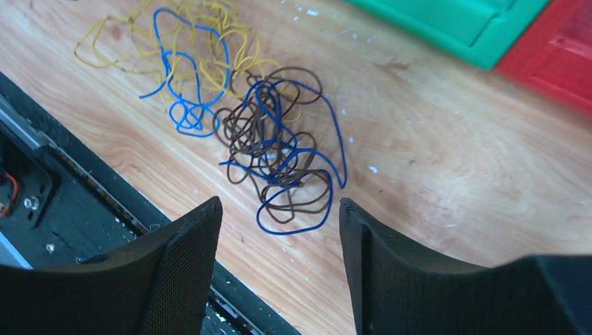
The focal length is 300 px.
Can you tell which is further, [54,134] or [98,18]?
[54,134]

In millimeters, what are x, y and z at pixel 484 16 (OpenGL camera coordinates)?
(96, 75, -149)

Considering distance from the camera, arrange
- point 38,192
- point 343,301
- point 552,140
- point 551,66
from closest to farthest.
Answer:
1. point 551,66
2. point 552,140
3. point 343,301
4. point 38,192

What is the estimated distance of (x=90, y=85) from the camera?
11.90 inches

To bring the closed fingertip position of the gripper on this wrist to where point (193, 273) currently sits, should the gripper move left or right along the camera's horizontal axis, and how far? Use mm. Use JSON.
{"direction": "left", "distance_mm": 29}

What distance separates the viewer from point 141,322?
70 millimetres

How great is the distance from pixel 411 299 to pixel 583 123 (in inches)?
7.48

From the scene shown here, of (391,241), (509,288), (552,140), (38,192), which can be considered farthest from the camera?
(38,192)

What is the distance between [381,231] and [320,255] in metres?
0.137

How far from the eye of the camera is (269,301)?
241 mm

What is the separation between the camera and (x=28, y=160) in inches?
12.79

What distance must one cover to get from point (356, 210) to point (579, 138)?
155 mm

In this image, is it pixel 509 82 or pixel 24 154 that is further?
pixel 24 154

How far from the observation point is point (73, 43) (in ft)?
1.014

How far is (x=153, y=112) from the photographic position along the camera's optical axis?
0.276 metres

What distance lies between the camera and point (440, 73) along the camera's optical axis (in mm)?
197

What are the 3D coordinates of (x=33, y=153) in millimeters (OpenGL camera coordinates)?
(-288, 13, -329)

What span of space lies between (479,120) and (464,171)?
34 mm

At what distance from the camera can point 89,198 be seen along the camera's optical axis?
1.008ft

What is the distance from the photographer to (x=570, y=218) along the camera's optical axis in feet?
0.576

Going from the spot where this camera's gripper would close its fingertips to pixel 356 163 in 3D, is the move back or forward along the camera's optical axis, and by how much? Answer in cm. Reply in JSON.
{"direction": "forward", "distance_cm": 6.7}

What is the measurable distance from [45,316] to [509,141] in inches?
8.88

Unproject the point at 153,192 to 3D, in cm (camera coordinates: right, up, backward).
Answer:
(-13.0, -2.5, -27.8)

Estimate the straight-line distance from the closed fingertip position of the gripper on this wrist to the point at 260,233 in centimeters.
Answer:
10.2

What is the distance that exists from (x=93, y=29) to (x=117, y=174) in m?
0.148

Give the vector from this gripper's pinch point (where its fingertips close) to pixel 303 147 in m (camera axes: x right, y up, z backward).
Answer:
(0.014, 0.033, -0.080)
